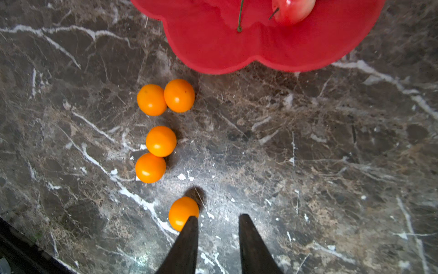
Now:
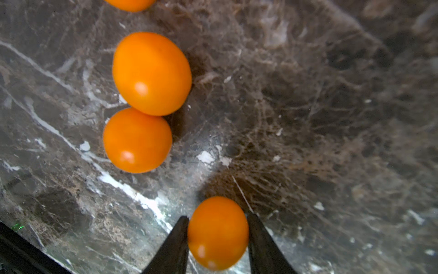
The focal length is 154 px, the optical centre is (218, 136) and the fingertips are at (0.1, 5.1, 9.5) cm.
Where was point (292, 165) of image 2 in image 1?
[220, 179]
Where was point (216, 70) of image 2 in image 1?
[187, 138]
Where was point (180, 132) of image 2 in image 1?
[170, 164]
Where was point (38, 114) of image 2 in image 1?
[88, 153]
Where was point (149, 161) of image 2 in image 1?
[155, 177]
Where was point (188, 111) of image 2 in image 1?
[174, 154]
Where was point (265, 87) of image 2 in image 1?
[207, 145]
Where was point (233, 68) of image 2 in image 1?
[194, 137]
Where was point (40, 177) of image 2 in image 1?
[74, 193]
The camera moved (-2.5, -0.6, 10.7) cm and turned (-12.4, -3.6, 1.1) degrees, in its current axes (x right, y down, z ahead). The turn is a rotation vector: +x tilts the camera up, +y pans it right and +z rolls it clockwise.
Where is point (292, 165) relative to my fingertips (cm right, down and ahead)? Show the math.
Match in image 1: (220, 179)
Lens distortion: small
With the camera's turn undone = (220, 179) rotated by (12.4, 3.6, -1.1) degrees = (230, 145)
Disparity in x = 230 - 292 = -62 px
Pixels from centre = 230 - 218 = 12 px
Depth = (focal length * move right - pixels from centre * move ahead) / disparity = (154 * (-2.5) - 12 * 10.7) / (-62) = (-385 - 128.4) / (-62) = -513.4 / (-62) = 8.3 cm
Right of the camera ≈ 4.0 cm
Down from the camera ≈ 1.4 cm
Offset = (right, down, depth) - fingertips = (4.0, 1.4, 8.3) - (0.1, 5.1, 9.5) = (3.9, -3.7, -1.2) cm
If I closed now, would that point be between the fingertips? no
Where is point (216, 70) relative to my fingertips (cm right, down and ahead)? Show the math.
Match in image 1: (187, 138)
Lens distortion: small, but non-square pixels can throw off triangulation
Estimated depth ≈ 8.0 cm
Right of the camera ≈ -0.1 cm
Down from the camera ≈ -3.2 cm
Offset = (right, down, depth) - fingertips = (-0.1, -3.2, 8.0) - (0.1, 5.1, 9.5) = (-0.2, -8.3, -1.5) cm
If I closed now, would that point be between the fingertips? no
